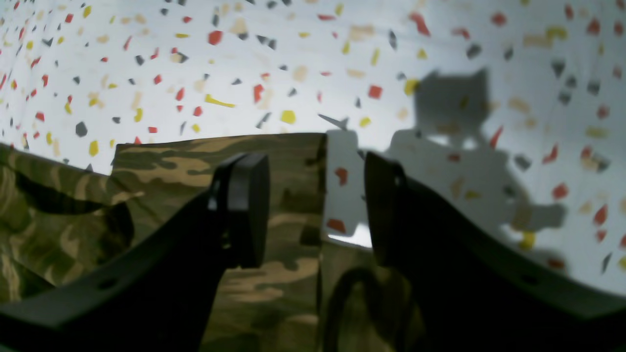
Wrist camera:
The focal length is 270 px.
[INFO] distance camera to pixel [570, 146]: 165 millimetres
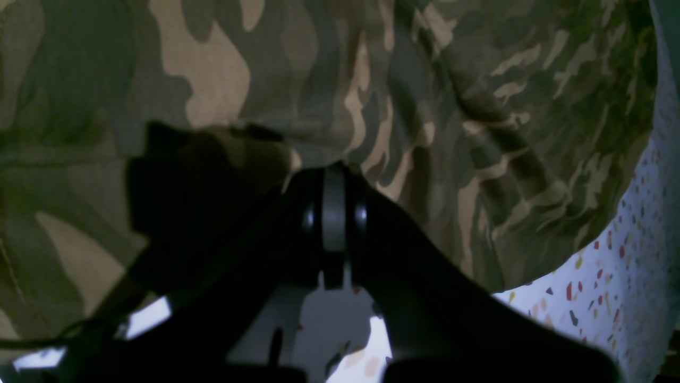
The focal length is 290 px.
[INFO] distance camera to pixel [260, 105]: 99 millimetres
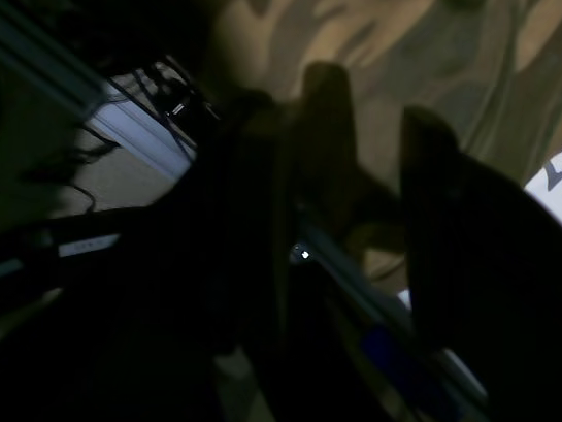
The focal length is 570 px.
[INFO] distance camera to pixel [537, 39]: 153 millimetres
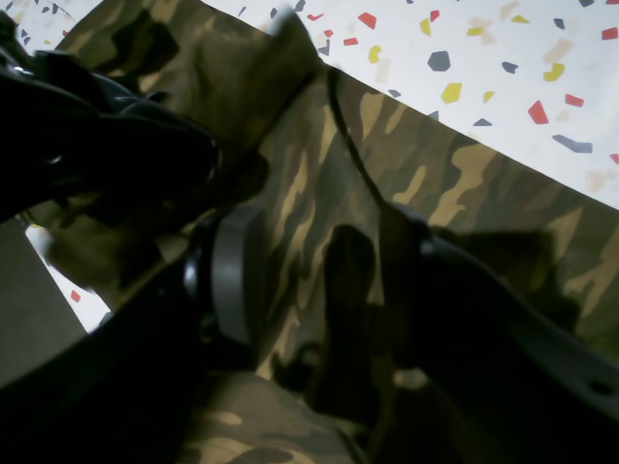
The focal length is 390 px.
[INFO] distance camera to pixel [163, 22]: 326 millimetres
